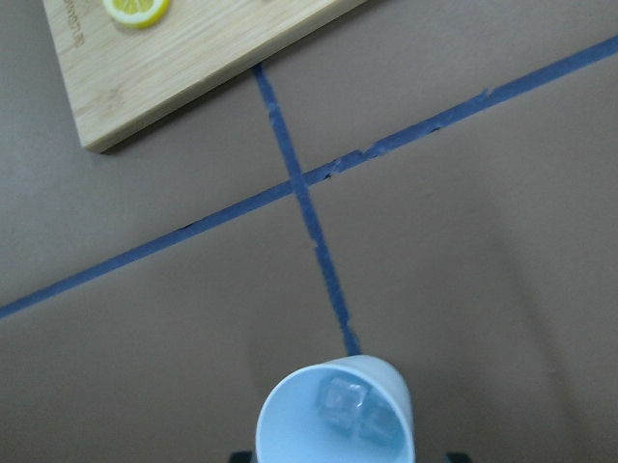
Can you tell how far the point at [190, 394] is from the camera?

around 34.5 centimetres

what is distance between the point at [90, 273] and the point at [383, 291]

around 24.9 centimetres

In this picture, how far from the camera is the point at [59, 247]?

around 38.9 centimetres

Report the depth value at the point at [126, 34].

around 34.2 centimetres

Give the depth of the point at [331, 213] relative to the camera.

around 30.7 centimetres

Tell me: the point at [383, 291] or the point at [90, 273], which is nearer the camera?

the point at [383, 291]

